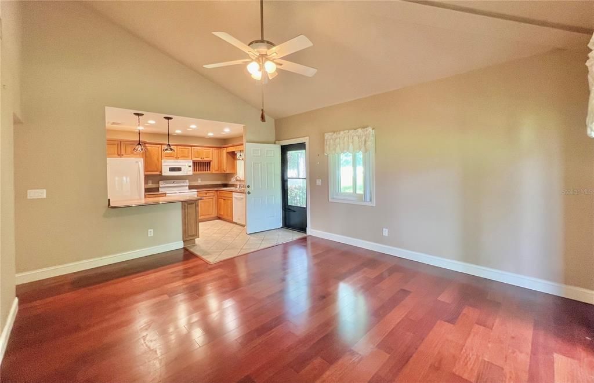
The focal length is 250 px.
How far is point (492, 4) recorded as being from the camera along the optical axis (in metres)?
2.17

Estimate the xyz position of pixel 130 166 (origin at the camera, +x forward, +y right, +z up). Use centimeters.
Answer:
(525, -353, 53)

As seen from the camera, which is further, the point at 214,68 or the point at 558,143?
the point at 214,68

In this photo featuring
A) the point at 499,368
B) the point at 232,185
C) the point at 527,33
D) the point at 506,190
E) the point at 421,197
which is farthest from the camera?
the point at 232,185

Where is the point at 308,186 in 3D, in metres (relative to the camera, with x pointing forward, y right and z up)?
(5.42, 0.26, 0.11)

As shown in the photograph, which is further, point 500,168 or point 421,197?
point 421,197

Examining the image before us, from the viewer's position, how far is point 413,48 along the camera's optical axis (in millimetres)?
2949

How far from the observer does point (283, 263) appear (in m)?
3.78

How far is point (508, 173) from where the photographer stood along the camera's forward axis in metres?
2.99

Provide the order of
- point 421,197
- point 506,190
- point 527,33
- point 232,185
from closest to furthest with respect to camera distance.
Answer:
1. point 527,33
2. point 506,190
3. point 421,197
4. point 232,185

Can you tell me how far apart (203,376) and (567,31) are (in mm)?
4286

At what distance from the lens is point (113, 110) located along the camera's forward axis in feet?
12.7

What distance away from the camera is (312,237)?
5.27m

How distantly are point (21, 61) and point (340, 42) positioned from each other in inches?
154

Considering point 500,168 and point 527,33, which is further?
point 500,168

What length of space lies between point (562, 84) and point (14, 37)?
5915 mm

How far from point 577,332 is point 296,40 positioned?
3462mm

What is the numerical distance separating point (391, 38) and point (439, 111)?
128cm

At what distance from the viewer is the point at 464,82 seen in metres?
3.25

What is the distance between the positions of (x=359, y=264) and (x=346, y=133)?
7.51 ft

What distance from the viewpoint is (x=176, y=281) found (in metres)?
3.21

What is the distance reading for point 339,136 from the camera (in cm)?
462

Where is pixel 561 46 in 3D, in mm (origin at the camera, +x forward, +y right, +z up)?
(2570, 2745, 1503)
